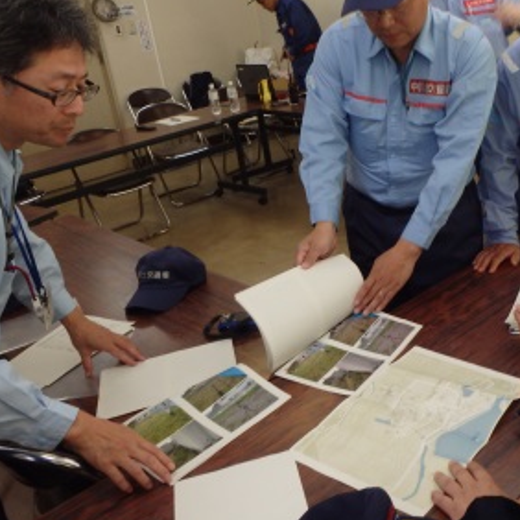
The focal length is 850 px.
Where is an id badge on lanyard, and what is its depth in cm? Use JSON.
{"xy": [32, 273], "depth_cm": 137.1}
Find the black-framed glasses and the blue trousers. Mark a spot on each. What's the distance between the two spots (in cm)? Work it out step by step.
Black-framed glasses: at (59, 94), depth ≈ 121.1 cm
Blue trousers: at (391, 225), depth ≈ 168.0 cm
Gap in the image plane ≈ 51.6 cm
Depth gap = 168.0 - 121.1 = 46.9 cm
Straight-line distance = sqrt(gap in the image plane^2 + depth gap^2) = sqrt(51.6^2 + 46.9^2) = 69.7 cm
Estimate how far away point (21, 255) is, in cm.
138.8
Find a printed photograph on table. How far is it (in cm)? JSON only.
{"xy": [207, 415], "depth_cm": 119.9}
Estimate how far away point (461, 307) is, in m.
1.395
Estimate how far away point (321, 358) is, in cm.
129.0
